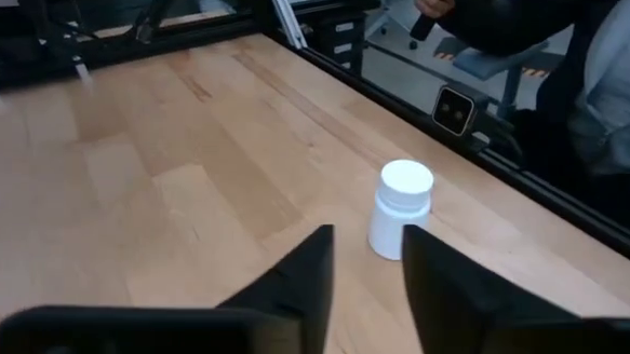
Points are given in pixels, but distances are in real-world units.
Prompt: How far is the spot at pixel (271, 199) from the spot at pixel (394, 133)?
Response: Roughly 17.0cm

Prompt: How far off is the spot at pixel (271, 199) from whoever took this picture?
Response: Roughly 32.0cm

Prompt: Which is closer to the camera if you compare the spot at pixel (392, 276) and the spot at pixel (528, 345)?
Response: The spot at pixel (528, 345)

